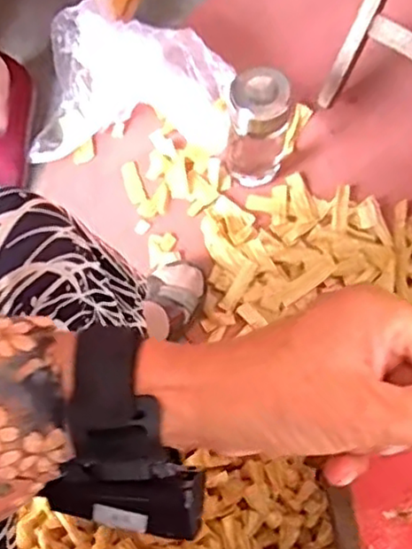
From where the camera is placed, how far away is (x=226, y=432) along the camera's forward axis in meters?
0.24

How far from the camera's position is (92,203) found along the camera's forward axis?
942 mm

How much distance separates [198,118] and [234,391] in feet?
2.57

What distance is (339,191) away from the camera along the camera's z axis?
3.073 ft

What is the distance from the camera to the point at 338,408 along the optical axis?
23.1 cm

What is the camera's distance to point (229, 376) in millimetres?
235

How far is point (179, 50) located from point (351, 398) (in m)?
0.74

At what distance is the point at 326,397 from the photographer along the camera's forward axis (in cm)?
23.1

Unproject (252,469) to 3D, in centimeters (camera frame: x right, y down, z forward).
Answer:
(5.2, 21.8, 68.4)

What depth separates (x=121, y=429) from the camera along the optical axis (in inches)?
9.28

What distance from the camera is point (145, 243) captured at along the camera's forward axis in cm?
91.1

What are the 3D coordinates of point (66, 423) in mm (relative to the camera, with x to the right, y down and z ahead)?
(-54, 57, 236)

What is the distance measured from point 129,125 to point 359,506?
75.0cm

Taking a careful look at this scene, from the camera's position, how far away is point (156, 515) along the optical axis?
0.873 ft

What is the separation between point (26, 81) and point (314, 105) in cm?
41.5

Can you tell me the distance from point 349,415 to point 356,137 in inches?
31.37

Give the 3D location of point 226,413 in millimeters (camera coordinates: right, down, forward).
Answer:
(8, 53, 235)
